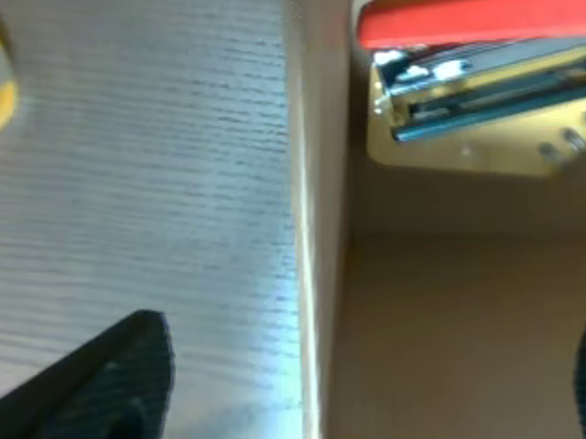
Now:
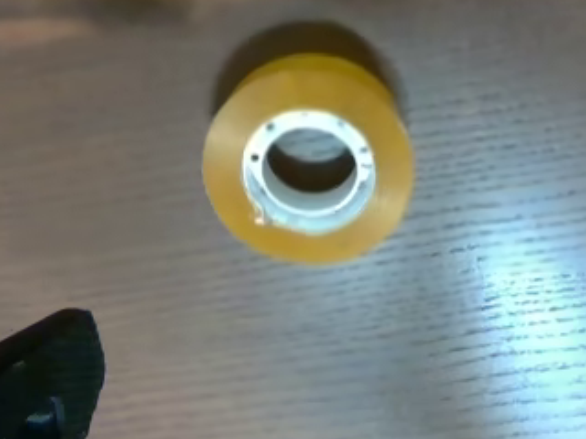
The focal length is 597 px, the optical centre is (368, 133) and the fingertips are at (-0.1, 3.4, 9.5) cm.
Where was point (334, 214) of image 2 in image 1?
out of view
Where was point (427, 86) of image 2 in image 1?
[31, 45]
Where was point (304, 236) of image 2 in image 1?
out of view
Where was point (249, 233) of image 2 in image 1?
out of view
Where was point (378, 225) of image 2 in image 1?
out of view
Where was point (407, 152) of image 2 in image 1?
out of view
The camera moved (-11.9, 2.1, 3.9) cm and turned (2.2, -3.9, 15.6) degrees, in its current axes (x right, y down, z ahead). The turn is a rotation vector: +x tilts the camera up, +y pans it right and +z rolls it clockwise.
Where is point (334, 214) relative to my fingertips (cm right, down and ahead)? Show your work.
Match in image 1: out of view, so can't triangulate
Estimated depth: about 16.1 cm
Right of the camera = (x - centre x) * depth / focal length = (334 - 368) * 16.1 / 597 = -0.9 cm
Down from the camera = (y - centre y) * depth / focal length = (214 - 133) * 16.1 / 597 = 2.2 cm
Offset = (right, down, depth) - fingertips = (-0.9, 2.2, 16.1) - (-0.1, 3.4, 9.5) = (-0.8, -1.2, 6.6) cm
Would closing now pinch that exact spot? no
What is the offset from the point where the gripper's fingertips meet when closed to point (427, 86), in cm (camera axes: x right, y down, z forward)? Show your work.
Match in image 1: (31, 45)
Lens distortion: small
With the camera's turn undone = (31, 45) rotated by (-2.2, 3.9, -15.6) degrees = (75, 156)
Disparity in x = 75 - 427 = -352 px
Pixels from centre = 75 - 368 = -293 px
Depth = (focal length * move right - pixels from centre * move ahead) / disparity = (597 * (-11.9) - (-293) * 3.9) / (-352) = (-7104.3 - (-1142.7)) / (-352) = -5961.6 / (-352) = 16.9 cm
Right of the camera = (x - centre x) * depth / focal length = (427 - 368) * 16.9 / 597 = 1.7 cm
Down from the camera = (y - centre y) * depth / focal length = (86 - 133) * 16.9 / 597 = -1.3 cm
Offset = (right, down, depth) - fingertips = (1.7, -1.3, 16.9) - (-0.1, 3.4, 9.5) = (1.8, -4.7, 7.4) cm
Would closing now pinch that exact spot? no
